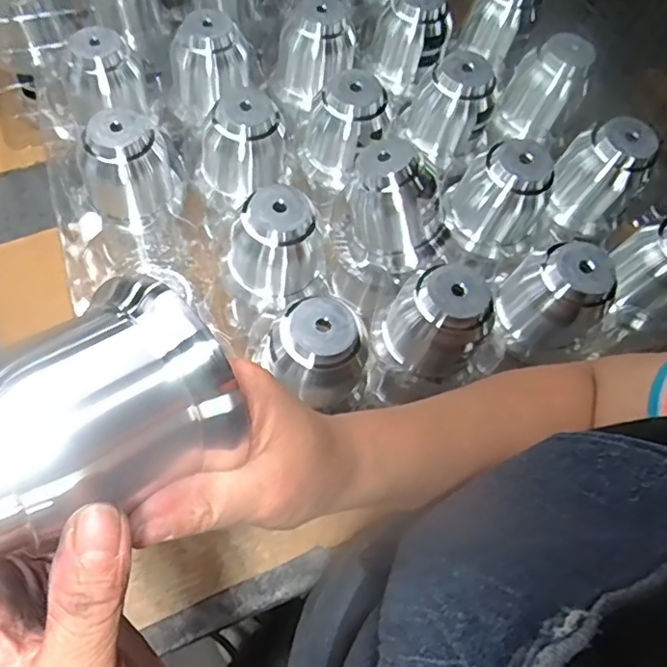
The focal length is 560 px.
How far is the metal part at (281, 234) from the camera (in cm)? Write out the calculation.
Endpoints: (273, 184), (273, 299)
Real size ≈ 9.4 cm
Size in pixels = 299 - 184 = 115 px
Depth = focal length · real size / size in pixels = 560 · 9.4 / 115 = 45.8 cm
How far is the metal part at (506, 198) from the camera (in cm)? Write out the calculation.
Endpoints: (544, 147), (460, 244)
Real size ≈ 11.2 cm
Size in pixels = √((544 - 460)² + (244 - 147)²) = 128 px
Depth = focal length · real size / size in pixels = 560 · 11.2 / 128 = 49.0 cm
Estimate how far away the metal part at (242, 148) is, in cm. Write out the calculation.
Endpoints: (236, 89), (236, 211)
Real size ≈ 10.9 cm
Size in pixels = 211 - 89 = 122 px
Depth = focal length · real size / size in pixels = 560 · 10.9 / 122 = 50.0 cm
